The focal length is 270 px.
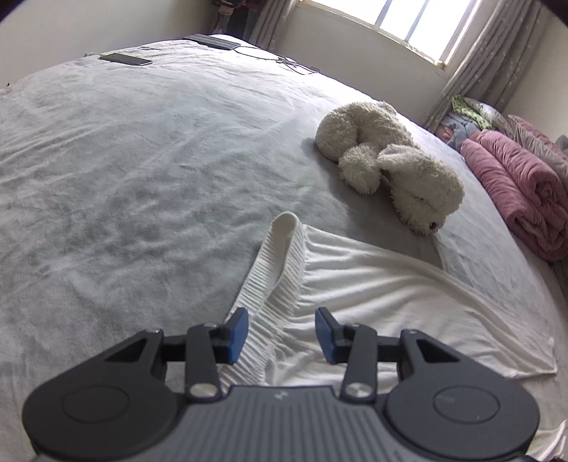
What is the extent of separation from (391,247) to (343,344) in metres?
0.25

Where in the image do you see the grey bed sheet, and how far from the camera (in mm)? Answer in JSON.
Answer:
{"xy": [124, 170], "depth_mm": 241}

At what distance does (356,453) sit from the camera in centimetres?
4.1

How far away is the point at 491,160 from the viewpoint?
2.777ft

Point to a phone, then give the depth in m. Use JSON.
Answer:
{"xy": [126, 59], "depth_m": 0.513}

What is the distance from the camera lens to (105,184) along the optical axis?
0.723ft

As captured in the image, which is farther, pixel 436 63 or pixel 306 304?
pixel 436 63

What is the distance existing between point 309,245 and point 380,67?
228.4cm

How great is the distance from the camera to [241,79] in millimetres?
603

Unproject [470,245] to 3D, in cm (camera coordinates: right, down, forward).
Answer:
(38.2, -1.0, 43.2)

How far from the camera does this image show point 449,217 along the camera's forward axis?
18.67 inches

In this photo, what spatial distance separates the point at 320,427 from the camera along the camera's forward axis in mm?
50

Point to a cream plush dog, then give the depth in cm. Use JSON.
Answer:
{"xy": [386, 164], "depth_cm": 33.3}

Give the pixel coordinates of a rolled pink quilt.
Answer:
(514, 188)

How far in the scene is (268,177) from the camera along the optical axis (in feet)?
1.03

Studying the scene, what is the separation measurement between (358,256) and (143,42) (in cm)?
192.9

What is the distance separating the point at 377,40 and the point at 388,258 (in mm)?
2295

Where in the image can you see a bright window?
(419, 25)

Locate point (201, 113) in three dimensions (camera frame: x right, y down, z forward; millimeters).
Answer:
(-130, -226, 384)

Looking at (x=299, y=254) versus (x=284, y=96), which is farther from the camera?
(x=284, y=96)

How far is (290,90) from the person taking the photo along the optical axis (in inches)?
26.04

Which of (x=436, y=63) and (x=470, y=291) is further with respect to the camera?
(x=436, y=63)
